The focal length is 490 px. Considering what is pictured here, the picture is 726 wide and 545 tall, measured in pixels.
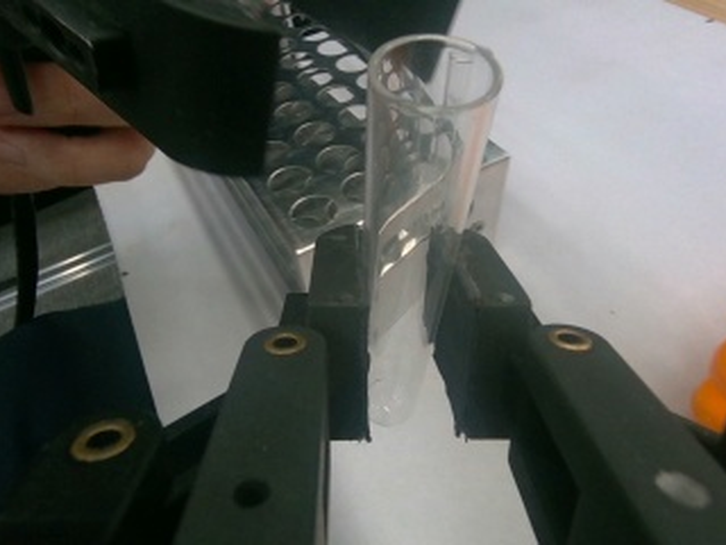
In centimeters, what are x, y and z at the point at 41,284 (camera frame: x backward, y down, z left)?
(-116.8, 3.0, 76.9)

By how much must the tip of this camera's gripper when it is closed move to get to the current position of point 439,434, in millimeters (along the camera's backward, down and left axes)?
(-95, 60, -23)

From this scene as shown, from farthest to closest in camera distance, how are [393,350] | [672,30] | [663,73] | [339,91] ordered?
1. [672,30]
2. [663,73]
3. [339,91]
4. [393,350]

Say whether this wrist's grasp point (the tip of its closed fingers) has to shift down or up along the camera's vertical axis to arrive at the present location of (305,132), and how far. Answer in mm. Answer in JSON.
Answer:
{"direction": "up", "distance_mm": 74}

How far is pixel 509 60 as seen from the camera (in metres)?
0.393

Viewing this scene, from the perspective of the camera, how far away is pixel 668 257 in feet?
0.837

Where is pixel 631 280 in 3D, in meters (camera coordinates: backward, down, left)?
(-0.249, 0.004, -0.136)

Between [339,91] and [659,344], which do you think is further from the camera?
[339,91]

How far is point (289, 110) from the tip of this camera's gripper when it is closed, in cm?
16.6

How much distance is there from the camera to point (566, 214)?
28.2cm

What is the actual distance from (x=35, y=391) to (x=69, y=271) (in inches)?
40.86

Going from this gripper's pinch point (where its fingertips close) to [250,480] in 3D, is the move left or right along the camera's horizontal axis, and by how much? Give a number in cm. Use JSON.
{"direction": "left", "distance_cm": 2.0}

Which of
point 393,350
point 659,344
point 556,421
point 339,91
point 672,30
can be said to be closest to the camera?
point 556,421

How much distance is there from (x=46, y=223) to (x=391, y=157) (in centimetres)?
147.1

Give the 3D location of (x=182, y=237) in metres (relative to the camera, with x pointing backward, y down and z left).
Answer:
(-0.301, -0.021, 0.111)

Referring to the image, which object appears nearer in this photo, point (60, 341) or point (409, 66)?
point (409, 66)

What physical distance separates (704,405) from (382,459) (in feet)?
0.412

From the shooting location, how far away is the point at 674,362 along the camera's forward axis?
0.715ft

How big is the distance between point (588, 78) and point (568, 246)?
17.4 centimetres

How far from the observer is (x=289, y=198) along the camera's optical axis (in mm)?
202

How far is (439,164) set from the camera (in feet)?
0.216

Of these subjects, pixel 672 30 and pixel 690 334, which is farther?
pixel 672 30

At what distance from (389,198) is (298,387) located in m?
0.029

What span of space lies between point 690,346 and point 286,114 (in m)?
0.218

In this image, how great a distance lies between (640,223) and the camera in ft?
0.892

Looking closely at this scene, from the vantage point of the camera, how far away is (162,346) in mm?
252

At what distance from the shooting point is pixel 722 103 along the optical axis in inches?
13.08
